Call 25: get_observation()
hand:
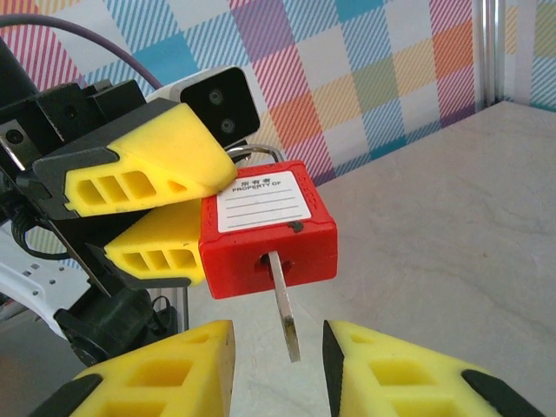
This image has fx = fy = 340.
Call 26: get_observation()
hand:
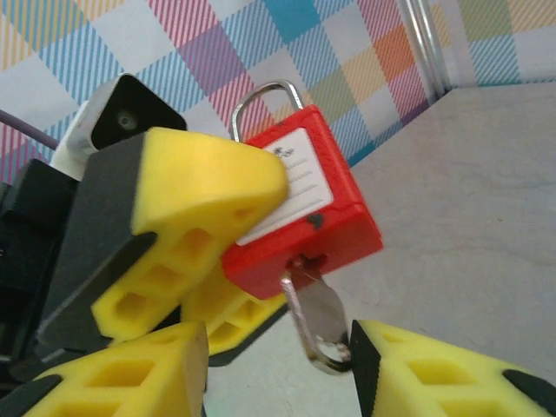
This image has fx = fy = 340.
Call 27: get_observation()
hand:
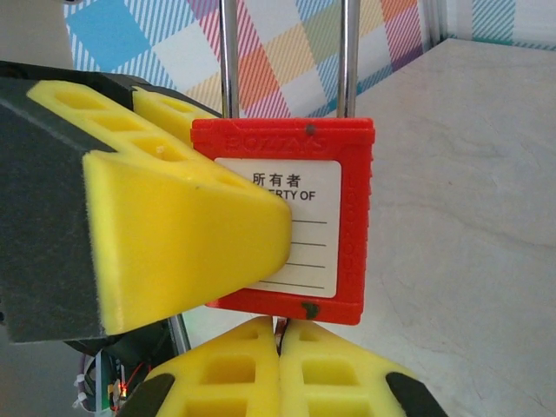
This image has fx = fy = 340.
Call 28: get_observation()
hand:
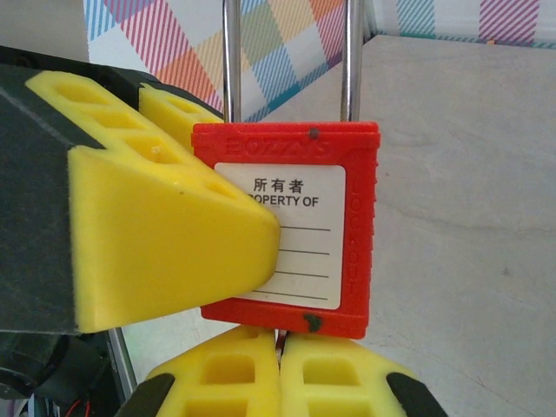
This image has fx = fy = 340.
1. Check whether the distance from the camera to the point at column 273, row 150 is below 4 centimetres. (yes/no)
No.
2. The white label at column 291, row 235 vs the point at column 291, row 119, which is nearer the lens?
white label at column 291, row 235
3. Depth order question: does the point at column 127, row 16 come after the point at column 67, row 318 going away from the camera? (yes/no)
Yes.
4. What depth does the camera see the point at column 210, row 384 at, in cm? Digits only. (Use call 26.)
40.7
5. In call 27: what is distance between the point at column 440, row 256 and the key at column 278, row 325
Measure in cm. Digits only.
34.1
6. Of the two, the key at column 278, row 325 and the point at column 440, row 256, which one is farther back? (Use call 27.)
point at column 440, row 256
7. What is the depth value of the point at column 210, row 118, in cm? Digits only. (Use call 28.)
10.1
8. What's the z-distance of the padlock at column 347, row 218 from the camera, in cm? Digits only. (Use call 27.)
7.0
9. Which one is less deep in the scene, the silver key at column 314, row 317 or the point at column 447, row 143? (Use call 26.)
silver key at column 314, row 317
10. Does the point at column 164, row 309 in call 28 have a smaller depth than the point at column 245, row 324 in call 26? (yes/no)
Yes.
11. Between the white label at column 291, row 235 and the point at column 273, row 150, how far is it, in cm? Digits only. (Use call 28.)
1.7
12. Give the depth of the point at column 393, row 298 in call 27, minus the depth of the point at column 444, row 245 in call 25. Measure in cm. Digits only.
-8.1
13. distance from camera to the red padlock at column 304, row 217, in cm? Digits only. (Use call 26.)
8.3
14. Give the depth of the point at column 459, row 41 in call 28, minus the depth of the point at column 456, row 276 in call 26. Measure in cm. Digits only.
23.7
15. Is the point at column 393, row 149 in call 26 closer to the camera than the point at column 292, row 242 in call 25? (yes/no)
No.
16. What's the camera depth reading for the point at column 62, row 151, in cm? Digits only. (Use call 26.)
15.3
